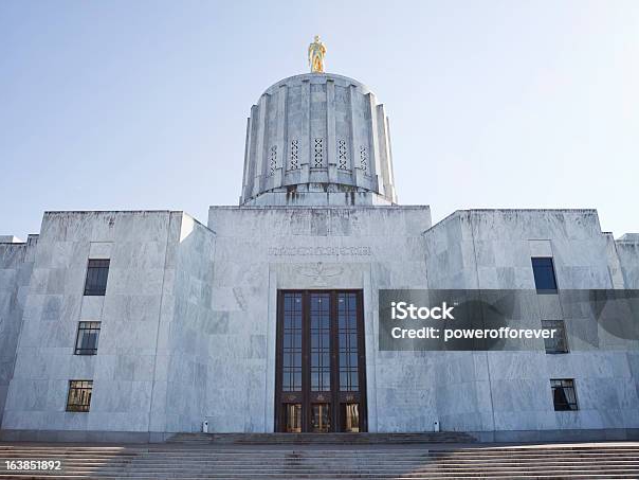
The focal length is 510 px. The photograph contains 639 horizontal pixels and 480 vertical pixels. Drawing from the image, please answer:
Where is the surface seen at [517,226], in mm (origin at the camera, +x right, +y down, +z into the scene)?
(10373, -721, 26400)

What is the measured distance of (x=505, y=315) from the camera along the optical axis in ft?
81.1

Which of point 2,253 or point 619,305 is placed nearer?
point 619,305

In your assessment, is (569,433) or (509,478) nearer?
(509,478)

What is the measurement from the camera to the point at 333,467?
1686cm

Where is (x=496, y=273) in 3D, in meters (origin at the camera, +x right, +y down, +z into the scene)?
(8.92, 1.70, 25.40)

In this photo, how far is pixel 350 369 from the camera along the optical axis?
27.2 m

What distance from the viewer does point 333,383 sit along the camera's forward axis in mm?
26843

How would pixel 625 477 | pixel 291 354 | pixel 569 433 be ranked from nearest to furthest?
pixel 625 477, pixel 569 433, pixel 291 354

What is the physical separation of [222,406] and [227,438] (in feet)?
8.37

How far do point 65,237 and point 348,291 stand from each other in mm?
15482

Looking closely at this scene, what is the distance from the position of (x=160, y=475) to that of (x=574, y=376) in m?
18.8

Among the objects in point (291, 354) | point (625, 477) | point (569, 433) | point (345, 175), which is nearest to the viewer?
point (625, 477)

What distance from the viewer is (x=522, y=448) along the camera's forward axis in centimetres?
1803

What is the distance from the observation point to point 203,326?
27.0 metres

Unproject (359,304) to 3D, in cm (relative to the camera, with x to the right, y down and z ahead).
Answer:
(222, 361, 2826)

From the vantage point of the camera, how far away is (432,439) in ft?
77.3

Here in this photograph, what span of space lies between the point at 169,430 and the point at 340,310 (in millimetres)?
10581

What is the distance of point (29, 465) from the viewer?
56.5 ft

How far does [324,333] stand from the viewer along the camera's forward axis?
91.2 feet

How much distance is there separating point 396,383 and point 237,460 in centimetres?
1134

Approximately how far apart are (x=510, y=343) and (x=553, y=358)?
2.19 meters
